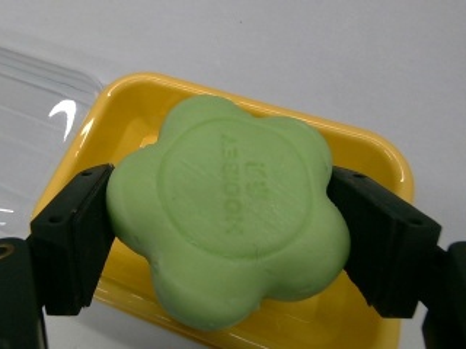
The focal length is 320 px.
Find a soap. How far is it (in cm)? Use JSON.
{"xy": [222, 208], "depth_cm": 7.0}
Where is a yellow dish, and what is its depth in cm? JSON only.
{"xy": [331, 320], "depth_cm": 11.9}
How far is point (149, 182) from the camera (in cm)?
7.3
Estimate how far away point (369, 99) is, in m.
0.175
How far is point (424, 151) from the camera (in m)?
0.161
